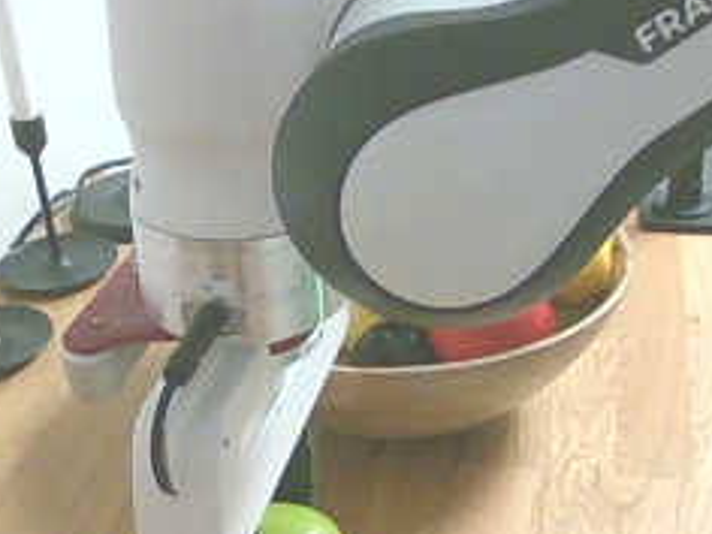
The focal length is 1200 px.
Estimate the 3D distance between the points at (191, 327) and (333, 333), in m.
0.142
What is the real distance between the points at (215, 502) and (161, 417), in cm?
4.1
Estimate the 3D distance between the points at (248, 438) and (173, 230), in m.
0.089
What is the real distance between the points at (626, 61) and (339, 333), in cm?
29.6
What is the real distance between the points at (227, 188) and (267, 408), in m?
0.103
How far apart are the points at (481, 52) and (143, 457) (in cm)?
20.1
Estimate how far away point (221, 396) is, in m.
0.441
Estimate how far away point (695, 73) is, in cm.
32.5
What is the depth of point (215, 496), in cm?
43.7
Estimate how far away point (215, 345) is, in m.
0.462
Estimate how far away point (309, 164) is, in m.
0.348
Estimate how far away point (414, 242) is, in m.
0.338
